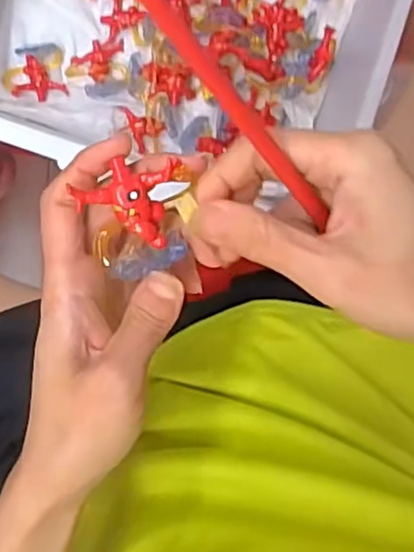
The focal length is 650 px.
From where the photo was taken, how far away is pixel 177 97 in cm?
56.3

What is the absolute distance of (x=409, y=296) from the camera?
0.797 ft

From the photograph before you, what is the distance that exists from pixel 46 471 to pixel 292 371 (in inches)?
6.91

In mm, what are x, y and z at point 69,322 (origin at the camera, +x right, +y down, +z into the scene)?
(-55, 17, 264)

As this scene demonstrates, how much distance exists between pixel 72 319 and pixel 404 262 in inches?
4.99

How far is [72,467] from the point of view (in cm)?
26.9

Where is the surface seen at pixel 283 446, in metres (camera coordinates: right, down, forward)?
(0.038, 0.086, 0.376)

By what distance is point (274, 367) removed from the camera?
0.410 metres

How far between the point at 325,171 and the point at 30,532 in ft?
0.615

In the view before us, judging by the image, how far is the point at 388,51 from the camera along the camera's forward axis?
1.639 ft

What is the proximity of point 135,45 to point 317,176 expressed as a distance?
0.369 meters

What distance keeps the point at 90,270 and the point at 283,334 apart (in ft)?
0.591

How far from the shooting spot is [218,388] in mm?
408

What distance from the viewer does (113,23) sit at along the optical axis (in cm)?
55.6

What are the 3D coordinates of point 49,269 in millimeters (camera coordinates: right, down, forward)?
(-65, -3, 268)

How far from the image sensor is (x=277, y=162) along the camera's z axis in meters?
0.247

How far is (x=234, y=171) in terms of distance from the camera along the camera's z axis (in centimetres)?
25.8
